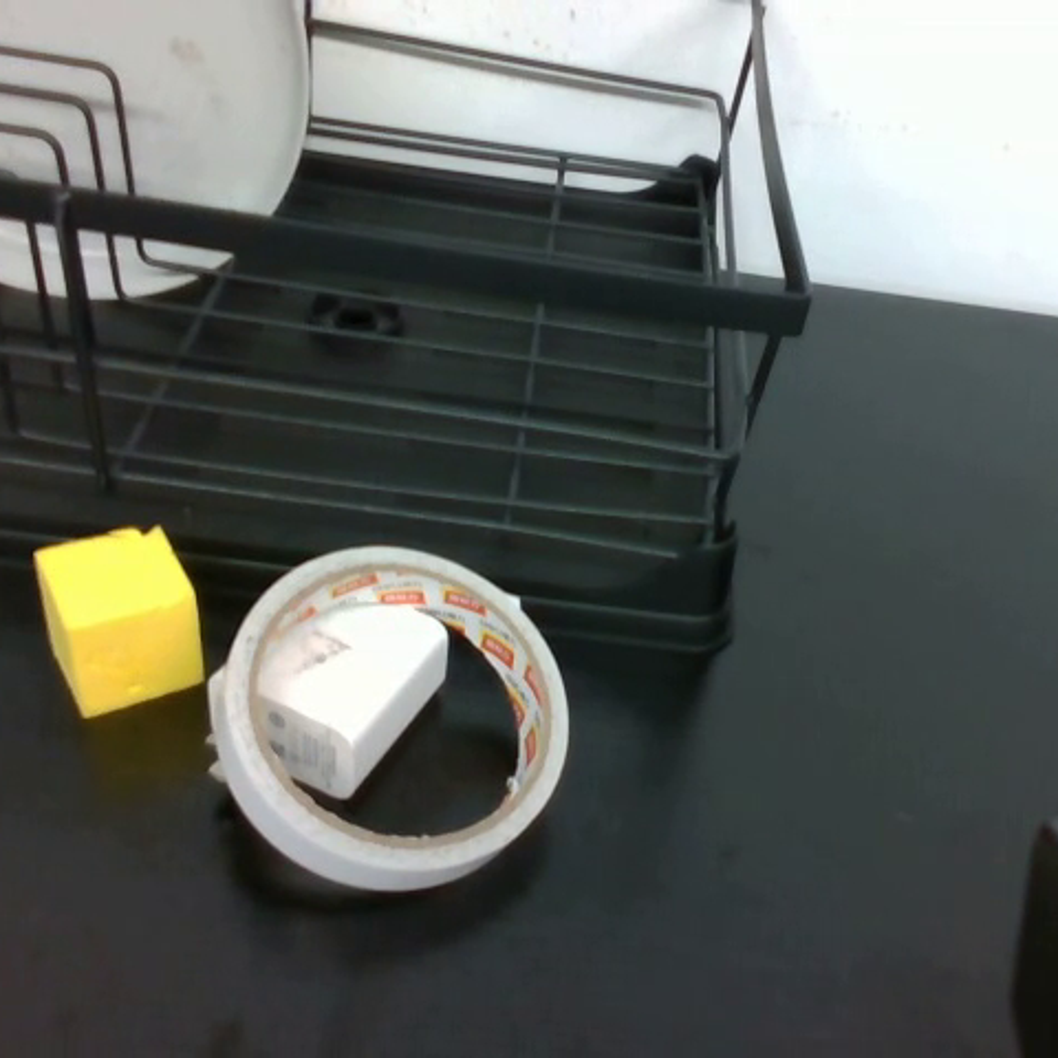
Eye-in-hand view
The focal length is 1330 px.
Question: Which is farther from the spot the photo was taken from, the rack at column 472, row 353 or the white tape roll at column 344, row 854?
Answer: The more distant is the rack.

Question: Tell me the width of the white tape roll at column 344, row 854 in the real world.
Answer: Around 3.7 inches across.

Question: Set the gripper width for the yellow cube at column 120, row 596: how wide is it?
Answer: 1.7 inches, roughly.

